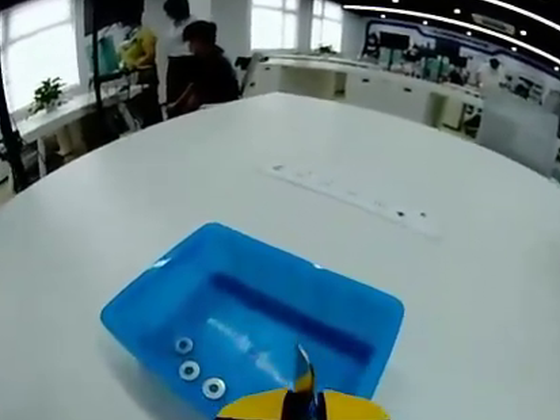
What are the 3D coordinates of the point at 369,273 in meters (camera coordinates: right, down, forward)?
(0.085, 0.059, 0.260)

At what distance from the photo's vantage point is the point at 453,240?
30.3 cm

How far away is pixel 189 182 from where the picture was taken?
16.33 inches

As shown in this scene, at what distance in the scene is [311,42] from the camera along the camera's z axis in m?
5.002

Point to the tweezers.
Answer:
(301, 370)

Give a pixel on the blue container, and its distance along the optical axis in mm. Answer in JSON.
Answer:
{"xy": [251, 310], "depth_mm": 219}

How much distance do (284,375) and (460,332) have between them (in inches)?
6.17

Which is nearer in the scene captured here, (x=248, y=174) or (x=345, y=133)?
(x=248, y=174)

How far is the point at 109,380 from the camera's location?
6.35 inches

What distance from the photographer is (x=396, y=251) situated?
0.938 feet

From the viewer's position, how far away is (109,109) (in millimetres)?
1840

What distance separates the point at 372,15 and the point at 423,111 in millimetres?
4195

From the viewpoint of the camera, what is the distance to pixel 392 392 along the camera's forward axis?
0.159 metres

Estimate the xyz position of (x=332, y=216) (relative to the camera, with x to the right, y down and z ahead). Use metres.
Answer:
(0.063, 0.007, 0.339)

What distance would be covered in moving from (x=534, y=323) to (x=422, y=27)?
5937 millimetres

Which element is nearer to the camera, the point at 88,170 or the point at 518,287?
the point at 518,287

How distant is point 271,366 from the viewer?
17.8cm

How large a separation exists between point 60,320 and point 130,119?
2.143m

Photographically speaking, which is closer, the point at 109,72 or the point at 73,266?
the point at 73,266
